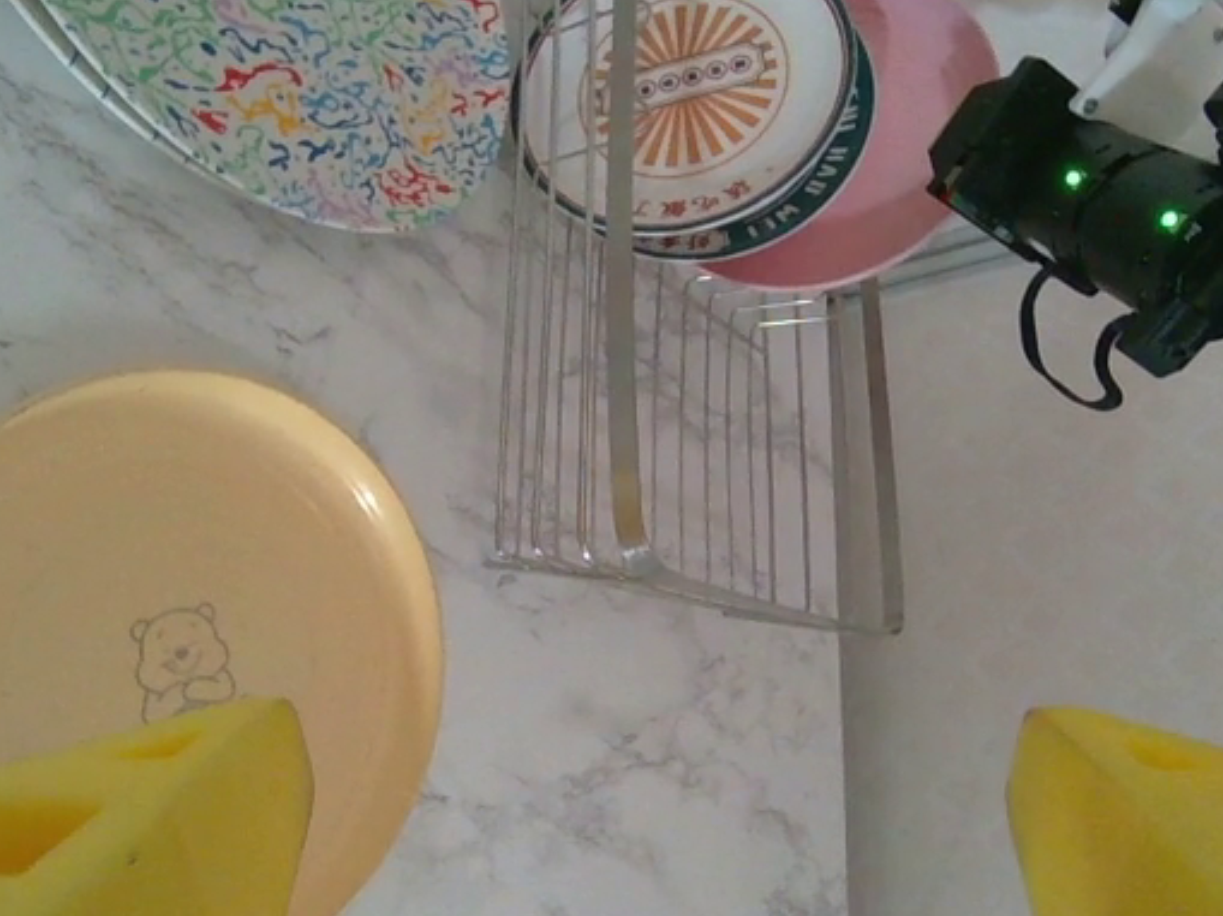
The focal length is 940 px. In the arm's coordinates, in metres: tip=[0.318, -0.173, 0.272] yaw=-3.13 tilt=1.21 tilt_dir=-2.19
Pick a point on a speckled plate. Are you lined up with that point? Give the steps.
Speckled plate: at (248, 32)
Going straight down, the gripper lands: left of the picture
Error right in the picture ≈ 0.070 m
Error up in the picture ≈ 0.272 m
Picture right, in the arm's axes = (cos(yaw), sin(yaw)) = (cos(-3.13), sin(-3.13)) = (-1.000, -0.012)
Picture up, in the arm's axes = (-sin(yaw), cos(yaw)) = (0.012, -1.000)
Move = error right × picture right + error up × picture up = 0.070 × (-1.000, -0.012) + 0.272 × (0.012, -1.000) = (-0.067, -0.273) m
Target = tip + move = (0.318, -0.173) + (-0.067, -0.273) = (0.251, -0.446) m
Distance to move = √((-0.067)² + (-0.273)²) = 0.281 m
Lined up (within 0.02 m)? 0.281 ≥ 0.02, so no
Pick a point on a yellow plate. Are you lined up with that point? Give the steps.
Yellow plate: at (128, 585)
Going straight down, the gripper lands: left of the picture
Error right in the picture ≈ 0.079 m
Error up in the picture ≈ 0.058 m
Picture right, in the arm's axes = (cos(yaw), sin(yaw)) = (cos(-3.13), sin(-3.13)) = (-1.000, -0.012)
Picture up, in the arm's axes = (-sin(yaw), cos(yaw)) = (0.012, -1.000)
Move = error right × picture right + error up × picture up = 0.079 × (-1.000, -0.012) + 0.058 × (0.012, -1.000) = (-0.078, -0.059) m
Target = tip + move = (0.318, -0.173) + (-0.078, -0.059) = (0.240, -0.232) m
Distance to move = √((-0.078)² + (-0.059)²) = 0.098 m
Lined up (within 0.02 m)? 0.098 ≥ 0.02, so no
